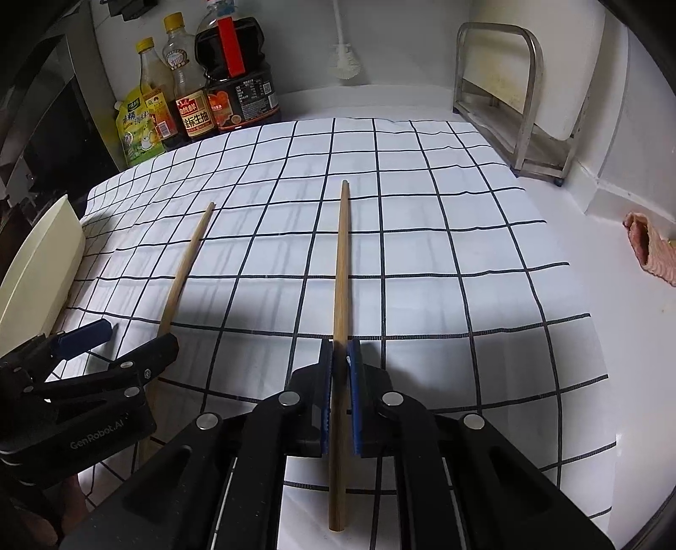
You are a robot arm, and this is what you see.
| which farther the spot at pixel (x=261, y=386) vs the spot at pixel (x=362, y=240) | spot at pixel (x=362, y=240) |
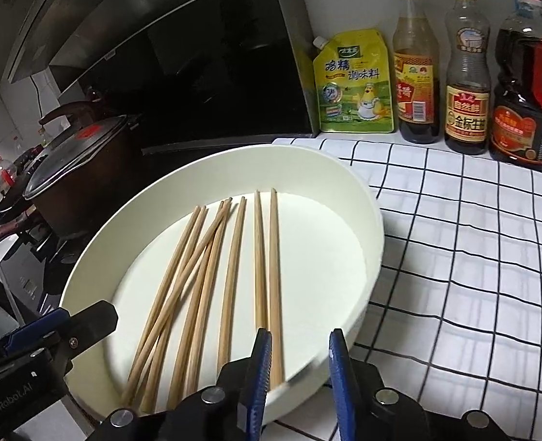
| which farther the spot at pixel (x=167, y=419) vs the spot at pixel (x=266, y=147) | spot at pixel (x=266, y=147) |
